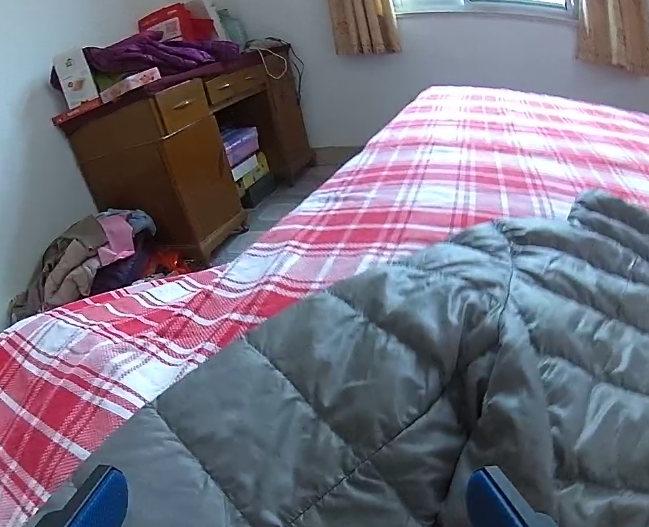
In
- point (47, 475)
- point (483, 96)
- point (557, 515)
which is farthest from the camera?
point (483, 96)

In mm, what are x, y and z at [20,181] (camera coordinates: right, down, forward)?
(-1184, -404, 1290)

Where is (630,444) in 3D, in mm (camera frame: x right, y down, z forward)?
(148, 74, 139)

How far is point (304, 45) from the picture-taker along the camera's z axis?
2.068 m

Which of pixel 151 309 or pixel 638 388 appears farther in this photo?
pixel 151 309

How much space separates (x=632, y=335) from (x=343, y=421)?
0.197 meters

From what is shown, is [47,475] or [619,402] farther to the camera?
[47,475]

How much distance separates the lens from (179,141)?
1.418 m

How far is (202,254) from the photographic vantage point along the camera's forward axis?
1603 mm

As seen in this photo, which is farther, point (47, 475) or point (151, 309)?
point (151, 309)

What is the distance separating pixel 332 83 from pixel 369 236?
200.0cm

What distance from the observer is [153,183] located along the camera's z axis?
4.829 ft

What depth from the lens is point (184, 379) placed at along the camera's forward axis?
0.746 ft

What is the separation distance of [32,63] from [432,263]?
1.823 m

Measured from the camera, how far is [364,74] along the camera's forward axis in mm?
2058

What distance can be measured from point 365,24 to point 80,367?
205.8 cm

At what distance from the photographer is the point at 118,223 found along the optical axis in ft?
4.629

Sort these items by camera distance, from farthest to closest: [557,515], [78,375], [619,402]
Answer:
[78,375]
[619,402]
[557,515]

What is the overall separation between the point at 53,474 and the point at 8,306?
1.490 meters

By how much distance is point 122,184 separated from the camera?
1530 mm

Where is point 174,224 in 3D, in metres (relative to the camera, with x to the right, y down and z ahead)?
(-0.590, -0.173, 1.558)

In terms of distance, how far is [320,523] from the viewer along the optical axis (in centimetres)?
15.4

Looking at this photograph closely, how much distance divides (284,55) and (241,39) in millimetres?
286
